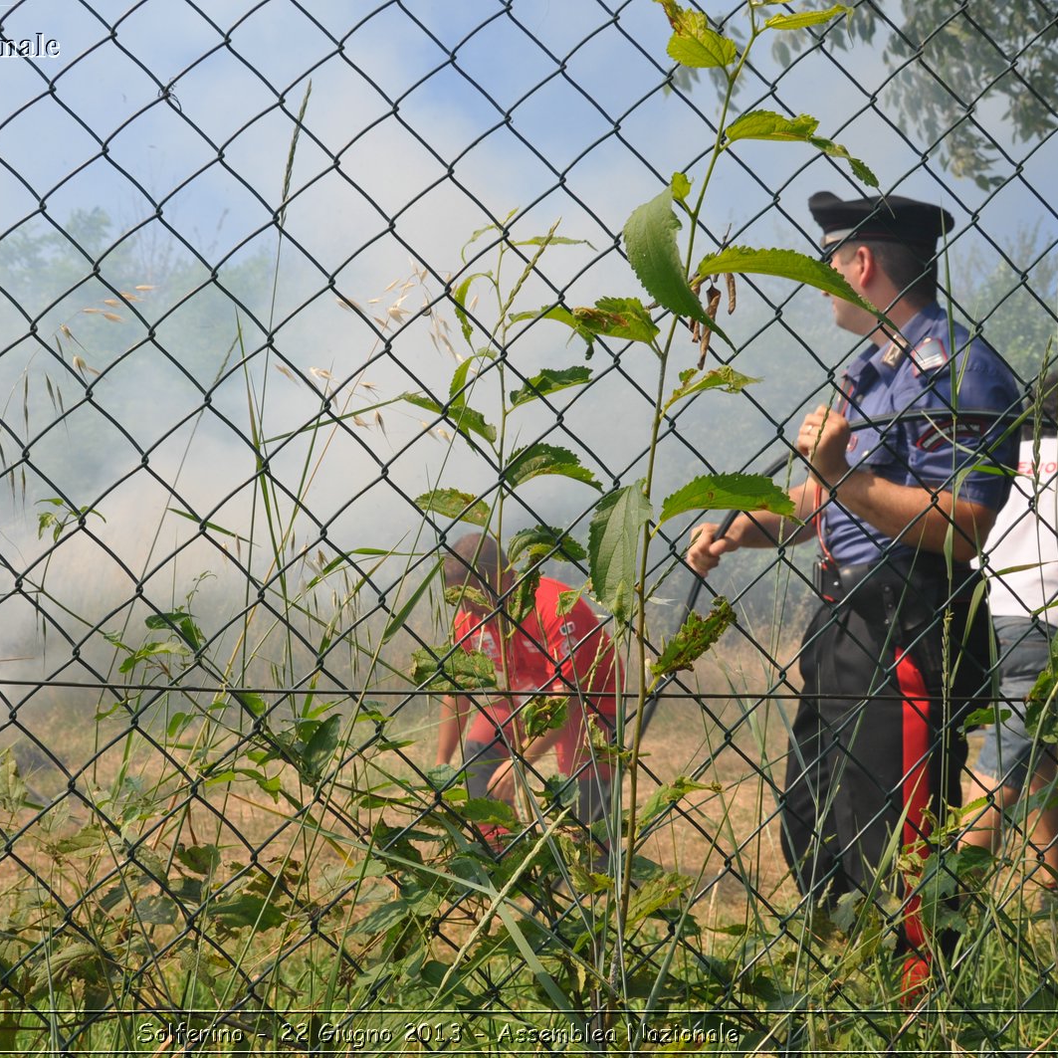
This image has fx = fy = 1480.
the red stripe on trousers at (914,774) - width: 6 centimetres.
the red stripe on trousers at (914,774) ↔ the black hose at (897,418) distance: 82 centimetres.
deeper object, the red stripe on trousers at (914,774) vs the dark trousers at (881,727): The dark trousers.
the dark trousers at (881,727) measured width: 39 centimetres.
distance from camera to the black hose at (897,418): 262 centimetres.
